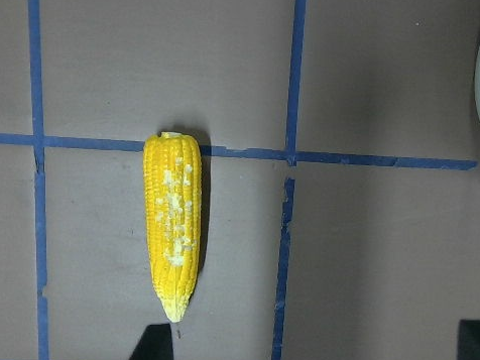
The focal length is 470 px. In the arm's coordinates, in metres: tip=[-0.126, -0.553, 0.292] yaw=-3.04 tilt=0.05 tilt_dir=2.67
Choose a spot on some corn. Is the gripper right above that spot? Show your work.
Corn: at (172, 155)
Going straight down, the gripper lands at: (276, 181)
Gap right in the picture ≈ -0.090 m
Gap up in the picture ≈ 0.033 m
Picture right, in the arm's axes = (cos(yaw), sin(yaw)) = (cos(-3.04), sin(-3.04)) = (-0.995, -0.101)
Picture up, in the arm's axes = (-sin(yaw), cos(yaw)) = (0.101, -0.995)
Move = gap right × picture right + gap up × picture up = -0.090 × (-0.995, -0.101) + 0.033 × (0.101, -0.995) = (0.093, -0.024) m
Target = tip + move = (-0.126, -0.553) + (0.093, -0.024) = (-0.033, -0.577) m
Distance to move = √(0.093² + (-0.024)²) = 0.096 m
Lined up (within 0.02 m)? 0.096 ≥ 0.02, so no
